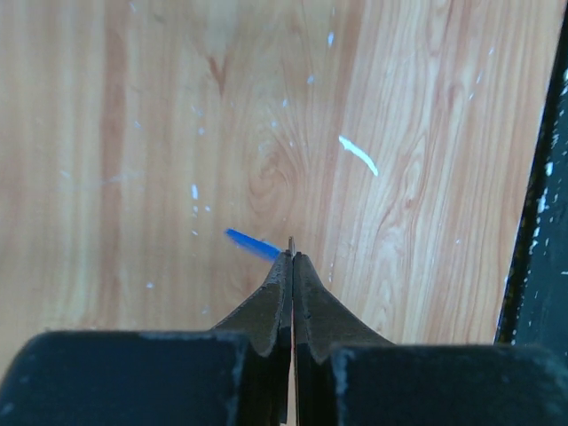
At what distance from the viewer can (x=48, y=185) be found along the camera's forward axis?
9.84 inches

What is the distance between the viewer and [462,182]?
9.47 inches

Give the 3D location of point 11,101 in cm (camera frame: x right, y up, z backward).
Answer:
(-16.9, 6.9, -24.3)

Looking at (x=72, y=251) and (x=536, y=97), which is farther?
(x=72, y=251)

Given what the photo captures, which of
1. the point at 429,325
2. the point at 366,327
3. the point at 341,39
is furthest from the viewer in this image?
the point at 429,325

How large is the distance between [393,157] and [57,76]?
214mm

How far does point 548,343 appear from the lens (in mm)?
255

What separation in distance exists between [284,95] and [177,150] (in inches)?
2.95

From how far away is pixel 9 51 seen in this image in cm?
23.8

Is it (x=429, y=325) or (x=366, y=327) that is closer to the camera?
(x=366, y=327)

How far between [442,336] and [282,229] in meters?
0.132

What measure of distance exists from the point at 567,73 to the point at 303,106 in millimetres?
164

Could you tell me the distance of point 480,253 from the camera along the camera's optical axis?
24.7 centimetres

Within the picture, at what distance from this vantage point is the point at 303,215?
24.7 centimetres

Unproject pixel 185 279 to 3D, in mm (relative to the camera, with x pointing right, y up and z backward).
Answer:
(-65, -44, -256)

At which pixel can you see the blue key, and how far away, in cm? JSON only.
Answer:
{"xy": [251, 243], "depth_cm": 25.1}

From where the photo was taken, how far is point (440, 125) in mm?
236

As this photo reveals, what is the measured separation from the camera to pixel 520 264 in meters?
0.250
